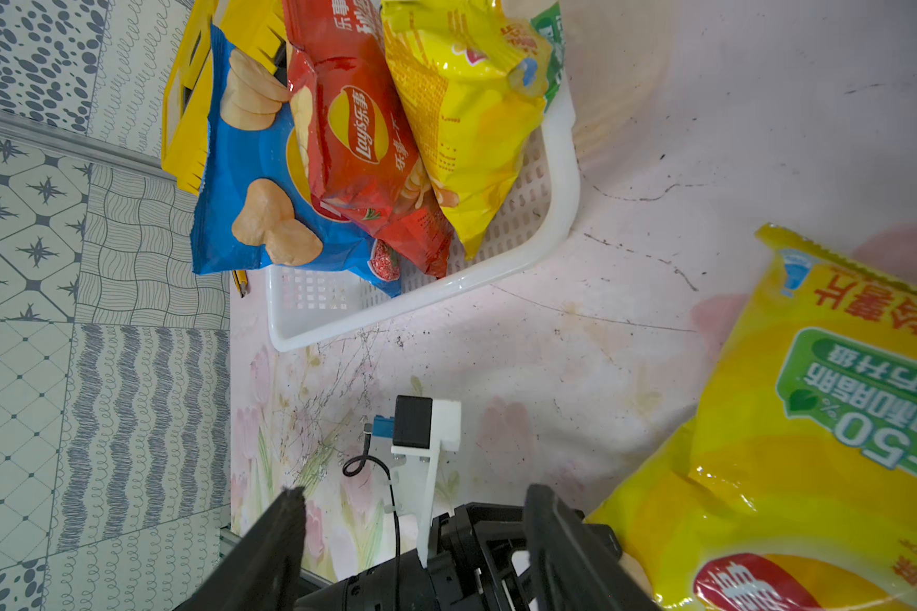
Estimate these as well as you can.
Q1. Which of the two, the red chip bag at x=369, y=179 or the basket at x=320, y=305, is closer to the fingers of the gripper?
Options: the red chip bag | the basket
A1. the red chip bag

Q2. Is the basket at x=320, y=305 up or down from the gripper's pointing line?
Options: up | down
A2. down

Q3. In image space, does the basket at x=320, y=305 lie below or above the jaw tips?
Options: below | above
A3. above

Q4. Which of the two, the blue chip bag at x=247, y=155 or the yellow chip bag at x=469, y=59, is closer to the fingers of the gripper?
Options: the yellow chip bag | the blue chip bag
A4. the yellow chip bag

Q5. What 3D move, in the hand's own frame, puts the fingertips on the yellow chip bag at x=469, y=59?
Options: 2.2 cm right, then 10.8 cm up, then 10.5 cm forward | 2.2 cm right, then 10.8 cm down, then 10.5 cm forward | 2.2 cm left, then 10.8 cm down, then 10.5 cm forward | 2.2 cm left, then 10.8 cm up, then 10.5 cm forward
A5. 2.2 cm right, then 10.8 cm up, then 10.5 cm forward

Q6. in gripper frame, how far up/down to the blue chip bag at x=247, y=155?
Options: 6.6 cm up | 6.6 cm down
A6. 6.6 cm up

